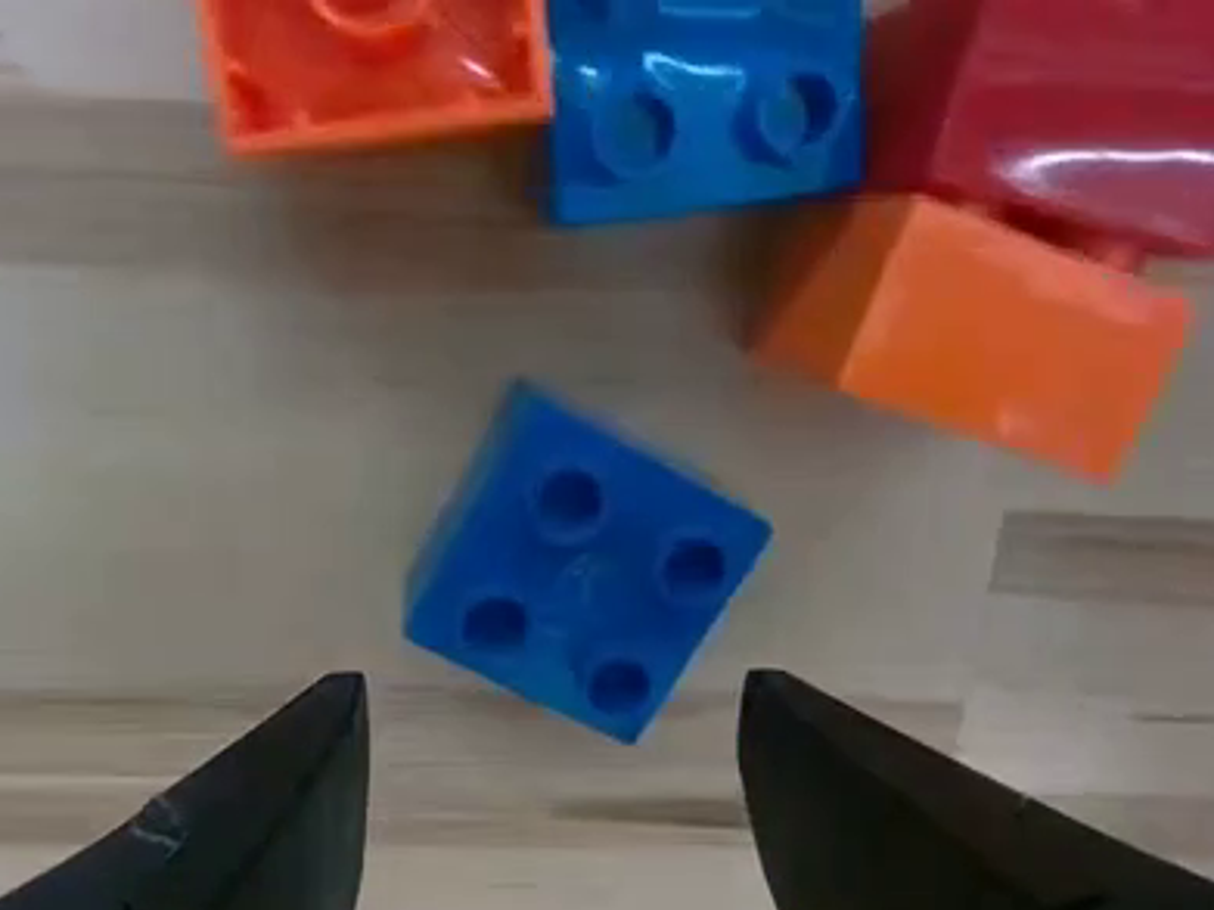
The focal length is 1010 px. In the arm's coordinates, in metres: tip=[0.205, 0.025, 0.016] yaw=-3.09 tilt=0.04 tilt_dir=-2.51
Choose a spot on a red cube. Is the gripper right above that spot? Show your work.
Red cube: pixel (1069, 113)
Spot straight below the gripper: (573, 690)
Error right in the picture: about 0.043 m
Error up in the picture: about 0.062 m
Picture right, in the arm's axes = (cos(yaw), sin(yaw)) = (cos(-3.09), sin(-3.09)) = (-0.999, -0.052)
Picture up, in the arm's axes = (-sin(yaw), cos(yaw)) = (0.052, -0.999)
Move = error right * picture right + error up * picture up = 0.043 * (-0.999, -0.052) + 0.062 * (0.052, -0.999) = (-0.040, -0.064) m
Target = tip + move = (0.205, 0.025) + (-0.040, -0.064) = (0.165, -0.039) m
Length of the move = sqrt((-0.040)^2 + (-0.064)^2) = 0.075 m
Lined up (within 0.02 m)? 0.075 >= 0.02, so no
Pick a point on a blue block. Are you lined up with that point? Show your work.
Blue block: pixel (588, 557)
Spot straight below the gripper: (573, 690)
Error right in the picture: about 0.002 m
Error up in the picture: about 0.015 m
Picture right, in the arm's axes = (cos(yaw), sin(yaw)) = (cos(-3.09), sin(-3.09)) = (-0.999, -0.052)
Picture up, in the arm's axes = (-sin(yaw), cos(yaw)) = (0.052, -0.999)
Move = error right * picture right + error up * picture up = 0.002 * (-0.999, -0.052) + 0.015 * (0.052, -0.999) = (-0.001, -0.015) m
Target = tip + move = (0.205, 0.025) + (-0.001, -0.015) = (0.204, 0.010) m
Length of the move = sqrt((-0.001)^2 + (-0.015)^2) = 0.015 m
Lined up (within 0.02 m)? 0.015 < 0.02, so yes
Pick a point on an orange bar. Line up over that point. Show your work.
Orange bar: pixel (954, 321)
Spot straight below the gripper: (573, 690)
Error right in the picture: about 0.036 m
Error up in the picture: about 0.042 m
Picture right, in the arm's axes = (cos(yaw), sin(yaw)) = (cos(-3.09), sin(-3.09)) = (-0.999, -0.052)
Picture up, in the arm's axes = (-sin(yaw), cos(yaw)) = (0.052, -0.999)
Move = error right * picture right + error up * picture up = 0.036 * (-0.999, -0.052) + 0.042 * (0.052, -0.999) = (-0.034, -0.044) m
Target = tip + move = (0.205, 0.025) + (-0.034, -0.044) = (0.171, -0.019) m
Length of the move = sqrt((-0.034)^2 + (-0.044)^2) = 0.056 m
Lined up before moving (within 0.02 m)? 0.056 >= 0.02, so no
